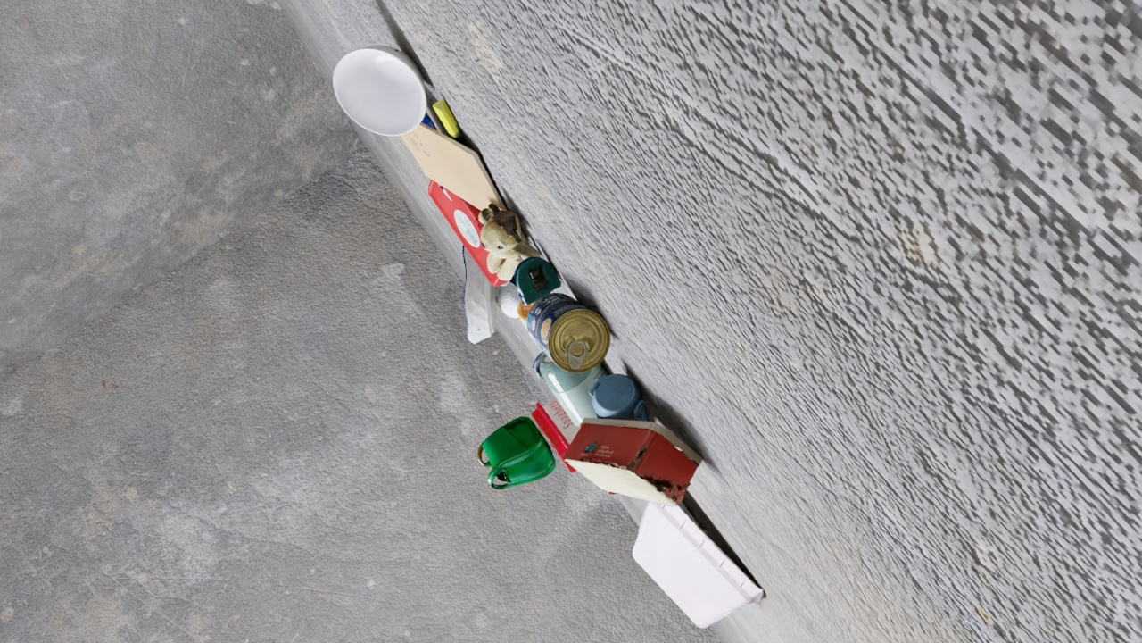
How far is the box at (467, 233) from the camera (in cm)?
121.2
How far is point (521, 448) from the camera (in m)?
1.35
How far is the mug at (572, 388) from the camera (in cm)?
119.0
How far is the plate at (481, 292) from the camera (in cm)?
139.6
